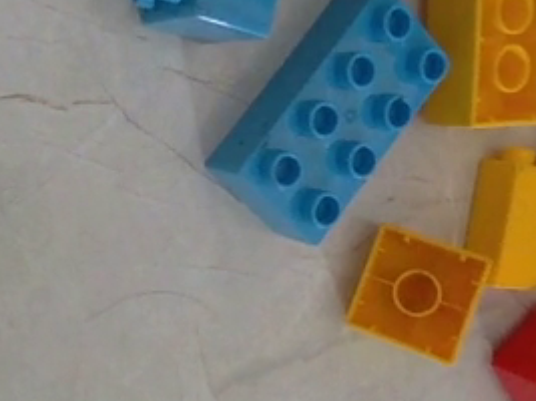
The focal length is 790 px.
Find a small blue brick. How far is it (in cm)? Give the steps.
Location: (320, 127)
Endpoints: (256, 210), (410, 13)
Span in the image = sqrt((410 - 256)^2 + (210 - 13)^2) = 250 px
Actual span: about 6.4 cm
Distance from the camera = focal length * actual span / span in the image = 790 * 6.4 / 250 = 20.2 cm
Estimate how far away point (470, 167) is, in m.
0.25
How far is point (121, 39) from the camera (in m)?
0.19
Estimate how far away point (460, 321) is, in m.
0.22
